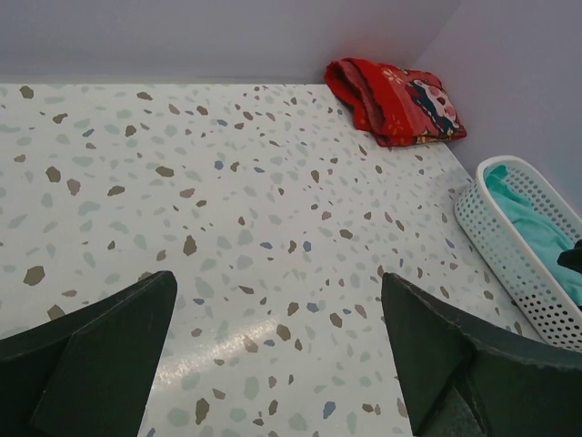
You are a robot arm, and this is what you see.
Give an estimate of the distance between the point at x=280, y=182 and the point at x=409, y=357. Use cm. Reply in plain English.
The point at x=280, y=182 and the point at x=409, y=357 sit about 40.3 cm from each other.
is the camera less than 100 cm away from the point at x=285, y=263
yes
What's the camera depth reading for the point at x=59, y=315? Use cm. Reply in plain English.
The picture puts the point at x=59, y=315 at a depth of 30.1 cm.
I need to know which is nearer the camera, the point at x=289, y=65 or the point at x=280, y=182. Reply in plain English.
In the comparison between the point at x=289, y=65 and the point at x=280, y=182, the closer to the camera is the point at x=280, y=182.
What's the distance to the point at x=536, y=102 from the camera position? Use cm. Reply in plain English.
The point at x=536, y=102 has a depth from the camera of 68.2 cm.
From the camera, how far is the point at x=409, y=357? Use cm. Reply in plain English.
The range from the camera to the point at x=409, y=357 is 11.2 cm.
If I'm looking through this camera, how far away is the point at x=301, y=234? Use cm. Reply in plain English.
In this image, the depth of the point at x=301, y=234 is roughly 46.5 cm.
